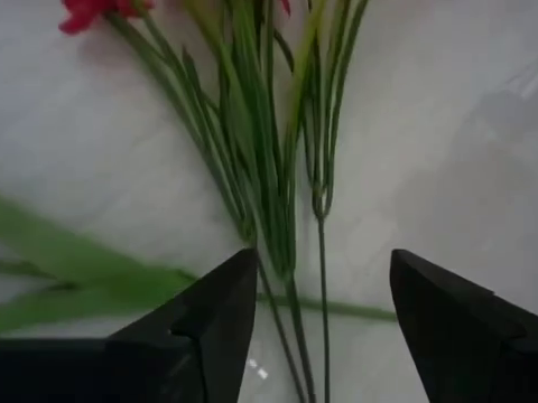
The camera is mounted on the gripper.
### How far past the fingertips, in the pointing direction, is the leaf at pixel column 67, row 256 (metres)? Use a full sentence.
The fingertips would come level with the leaf at pixel column 67, row 256 after a forward move of 0.019 metres.

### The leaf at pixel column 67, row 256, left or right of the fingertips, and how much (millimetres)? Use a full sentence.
The left/right gap between the gripper fingers and the leaf at pixel column 67, row 256 measures 92 millimetres left.

